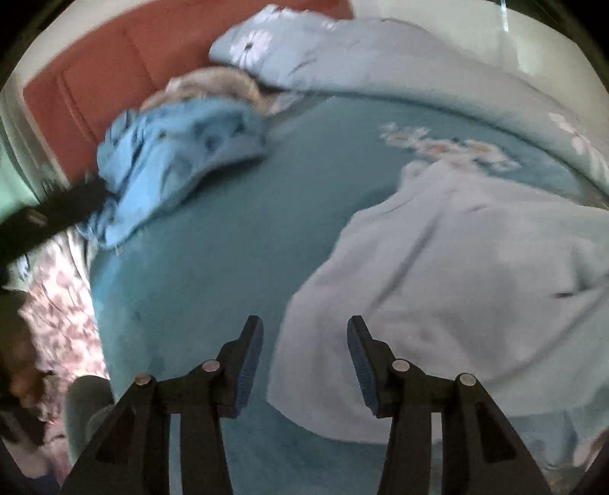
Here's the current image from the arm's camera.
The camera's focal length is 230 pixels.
Query: Less than 10 centimetres between the lens and the point at (174, 176)?
Result: Nope.
Query: Along the viewing direction, how far away is the pale blue-grey garment located at (456, 281)?
Result: 14.2 centimetres.
Query: Please determine whether the teal bed sheet located at (213, 236) is closer to the camera than the point at (147, 367).
Result: Nope.
Query: Between the point at (422, 330) and the point at (363, 107), what's closest to the camera?
Result: The point at (422, 330).
Query: Tell me which of the point at (247, 196) and the point at (390, 95) is more distant from the lens.
Result: The point at (390, 95).
Query: How far from the camera would you say the point at (270, 323) is?
Result: 17.0 centimetres.
